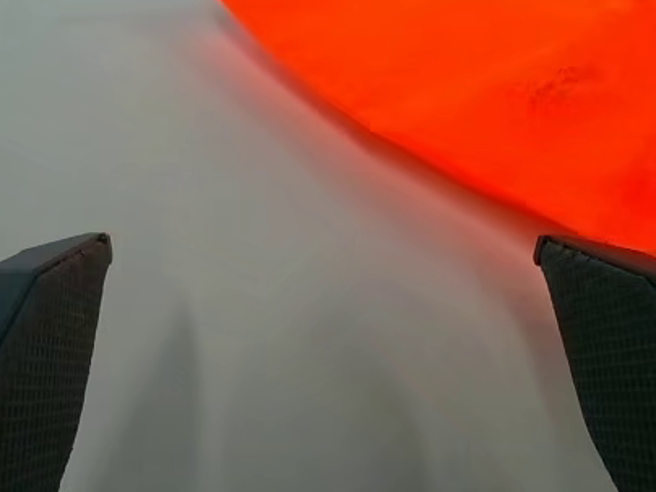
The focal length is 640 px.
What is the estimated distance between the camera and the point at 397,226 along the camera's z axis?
0.161m

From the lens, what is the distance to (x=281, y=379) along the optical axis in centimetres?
13.0

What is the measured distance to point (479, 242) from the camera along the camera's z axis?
155 mm

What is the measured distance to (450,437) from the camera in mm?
119

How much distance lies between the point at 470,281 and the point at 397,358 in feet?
0.087

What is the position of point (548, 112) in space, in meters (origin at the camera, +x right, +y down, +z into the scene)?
(0.061, -0.038, 0.184)

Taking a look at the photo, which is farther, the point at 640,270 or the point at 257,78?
the point at 257,78

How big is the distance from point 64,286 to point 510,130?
0.136 m

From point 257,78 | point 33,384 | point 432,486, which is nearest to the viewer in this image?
point 33,384

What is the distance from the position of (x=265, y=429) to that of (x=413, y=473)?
0.028m

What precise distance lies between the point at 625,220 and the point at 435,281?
0.149 ft

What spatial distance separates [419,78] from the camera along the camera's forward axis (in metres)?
0.207

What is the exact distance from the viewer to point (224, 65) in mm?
229

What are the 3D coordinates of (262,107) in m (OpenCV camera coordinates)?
(-0.022, -0.045, 0.208)

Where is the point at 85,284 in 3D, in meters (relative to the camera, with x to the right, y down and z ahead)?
(-0.035, 0.006, 0.090)

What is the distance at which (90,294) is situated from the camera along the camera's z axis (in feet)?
0.301

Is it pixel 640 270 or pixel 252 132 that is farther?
pixel 252 132

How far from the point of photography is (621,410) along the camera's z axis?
8.3 cm

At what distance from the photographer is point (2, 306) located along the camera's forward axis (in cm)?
6.7

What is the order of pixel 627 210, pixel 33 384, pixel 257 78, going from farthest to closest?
pixel 257 78 > pixel 627 210 > pixel 33 384

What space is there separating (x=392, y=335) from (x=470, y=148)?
6.6 cm

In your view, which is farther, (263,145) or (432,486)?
(263,145)

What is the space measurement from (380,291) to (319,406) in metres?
0.032
